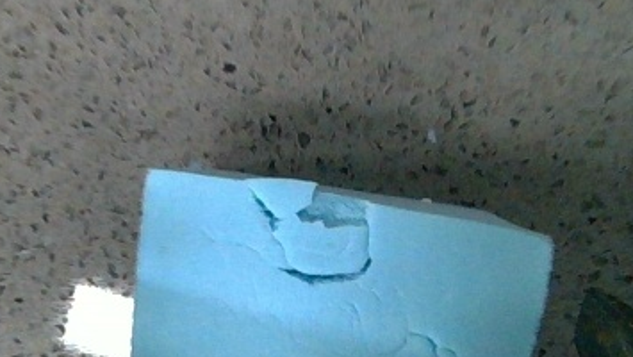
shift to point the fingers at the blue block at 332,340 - right 0.009 meters; down 0.004 meters
